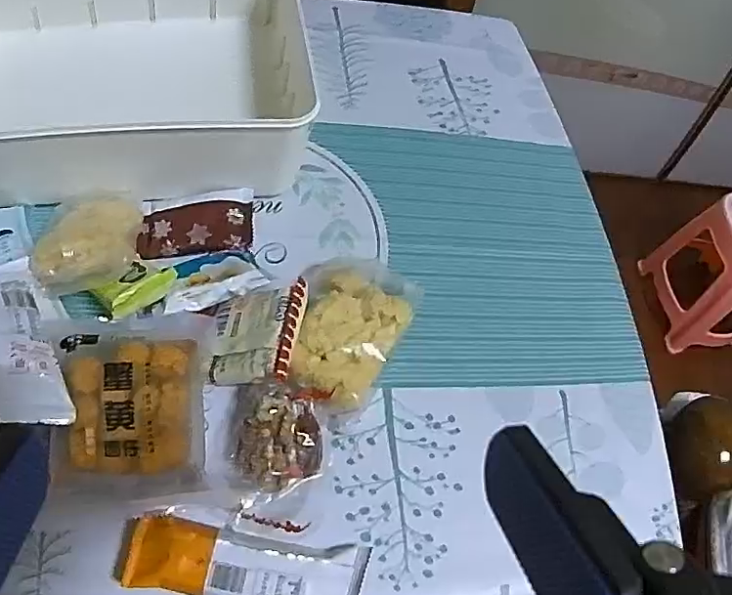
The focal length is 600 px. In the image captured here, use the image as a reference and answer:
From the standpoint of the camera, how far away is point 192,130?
1.146ft

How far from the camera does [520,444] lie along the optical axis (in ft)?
0.350

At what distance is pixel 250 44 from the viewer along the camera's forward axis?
521 millimetres

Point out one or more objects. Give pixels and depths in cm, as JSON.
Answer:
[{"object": "teal mat", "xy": [491, 229], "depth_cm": 46.5}, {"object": "orange-and-white packet", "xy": [236, 566], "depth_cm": 29.4}, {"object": "empty white bin", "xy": [109, 170], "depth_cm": 37.1}, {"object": "pink stool", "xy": [730, 268], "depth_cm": 110.1}]

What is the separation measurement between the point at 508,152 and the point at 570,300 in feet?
0.487

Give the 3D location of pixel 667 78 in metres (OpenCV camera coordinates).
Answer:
(0.735, -0.497, 1.227)

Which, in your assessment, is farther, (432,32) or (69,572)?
(432,32)

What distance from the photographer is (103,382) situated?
308 millimetres

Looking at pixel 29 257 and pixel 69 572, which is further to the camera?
pixel 29 257

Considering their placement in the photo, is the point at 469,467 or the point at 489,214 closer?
the point at 469,467

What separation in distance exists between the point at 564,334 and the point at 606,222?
1154 mm

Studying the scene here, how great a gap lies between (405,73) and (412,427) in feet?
1.104

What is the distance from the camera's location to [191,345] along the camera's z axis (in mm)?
329

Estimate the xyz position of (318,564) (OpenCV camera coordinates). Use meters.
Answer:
(-0.022, 0.148, 0.308)

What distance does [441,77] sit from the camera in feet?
1.793

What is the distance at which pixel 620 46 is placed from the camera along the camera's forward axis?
1.131m

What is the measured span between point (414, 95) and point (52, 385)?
399 mm

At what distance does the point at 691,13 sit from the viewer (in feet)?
3.461
